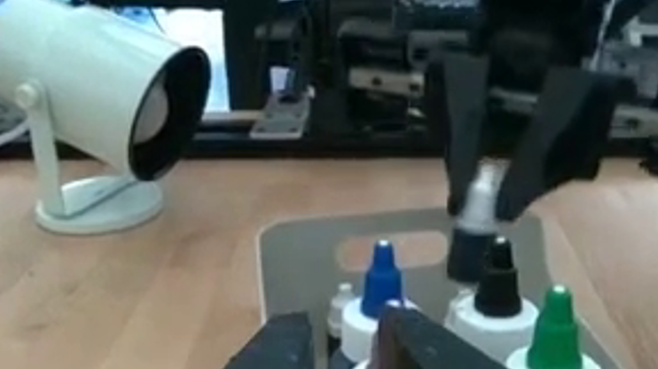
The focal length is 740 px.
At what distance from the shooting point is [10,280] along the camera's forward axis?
0.503 metres

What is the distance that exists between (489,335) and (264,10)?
0.970m

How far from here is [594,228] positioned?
1.863ft

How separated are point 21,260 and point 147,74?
166 mm

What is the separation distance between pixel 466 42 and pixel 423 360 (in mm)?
297

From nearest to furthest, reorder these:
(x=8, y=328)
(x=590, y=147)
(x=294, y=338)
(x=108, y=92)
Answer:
(x=294, y=338) → (x=590, y=147) → (x=8, y=328) → (x=108, y=92)

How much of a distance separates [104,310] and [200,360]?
91mm

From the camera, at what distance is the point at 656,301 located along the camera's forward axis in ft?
1.532

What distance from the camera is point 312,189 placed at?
25.84 inches

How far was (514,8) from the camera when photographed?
348 mm

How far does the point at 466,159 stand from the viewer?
33.0 centimetres

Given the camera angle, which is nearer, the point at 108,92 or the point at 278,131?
the point at 108,92

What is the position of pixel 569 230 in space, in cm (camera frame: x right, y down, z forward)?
(17.8, 3.4, 56.9)

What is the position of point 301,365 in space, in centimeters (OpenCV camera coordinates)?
(-0.3, 2.1, 8.5)

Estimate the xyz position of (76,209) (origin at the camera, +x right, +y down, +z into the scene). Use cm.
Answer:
(-20.4, 2.0, 58.3)

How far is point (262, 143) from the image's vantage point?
73.9 centimetres

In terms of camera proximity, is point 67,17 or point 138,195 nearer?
point 67,17

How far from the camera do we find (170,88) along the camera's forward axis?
0.572m

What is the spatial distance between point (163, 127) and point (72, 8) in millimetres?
116

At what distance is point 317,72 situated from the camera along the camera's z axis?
27.93 inches

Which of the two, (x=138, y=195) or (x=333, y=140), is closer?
(x=138, y=195)

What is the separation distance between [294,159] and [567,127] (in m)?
0.424

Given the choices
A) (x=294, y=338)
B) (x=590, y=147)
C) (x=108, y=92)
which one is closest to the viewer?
(x=294, y=338)
